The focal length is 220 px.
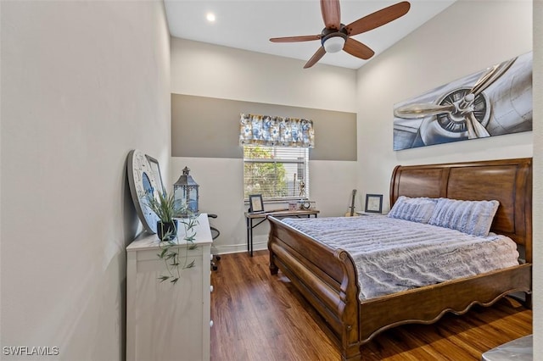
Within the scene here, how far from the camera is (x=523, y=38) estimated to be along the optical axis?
7.73ft

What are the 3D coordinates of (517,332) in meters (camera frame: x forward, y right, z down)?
(1.82, 1.99, 1.24)

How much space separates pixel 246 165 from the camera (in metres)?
4.10

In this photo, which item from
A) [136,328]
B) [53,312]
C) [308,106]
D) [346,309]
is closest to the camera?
[53,312]

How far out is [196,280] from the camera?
4.30 feet

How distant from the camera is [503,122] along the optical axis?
2.49 m

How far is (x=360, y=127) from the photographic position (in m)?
4.70

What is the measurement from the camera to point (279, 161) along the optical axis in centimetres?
432

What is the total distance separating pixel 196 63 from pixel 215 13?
870mm

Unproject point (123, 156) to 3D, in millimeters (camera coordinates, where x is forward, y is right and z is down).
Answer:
(1356, -895, -146)

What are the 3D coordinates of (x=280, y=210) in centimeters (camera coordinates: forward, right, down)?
(409, 16, 55)

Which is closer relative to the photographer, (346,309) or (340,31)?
(346,309)

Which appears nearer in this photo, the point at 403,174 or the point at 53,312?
the point at 53,312

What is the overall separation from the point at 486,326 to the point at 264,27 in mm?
4356

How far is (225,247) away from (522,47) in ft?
14.9

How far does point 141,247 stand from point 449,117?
380 centimetres

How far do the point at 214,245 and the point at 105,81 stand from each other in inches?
124

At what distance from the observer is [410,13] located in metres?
3.18

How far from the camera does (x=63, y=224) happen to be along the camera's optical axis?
2.43 feet

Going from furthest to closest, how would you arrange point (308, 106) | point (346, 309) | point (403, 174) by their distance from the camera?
point (308, 106) > point (403, 174) > point (346, 309)

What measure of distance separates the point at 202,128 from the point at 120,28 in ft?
8.18

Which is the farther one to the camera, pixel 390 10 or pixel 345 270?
pixel 390 10

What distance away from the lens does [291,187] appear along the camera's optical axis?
441 cm
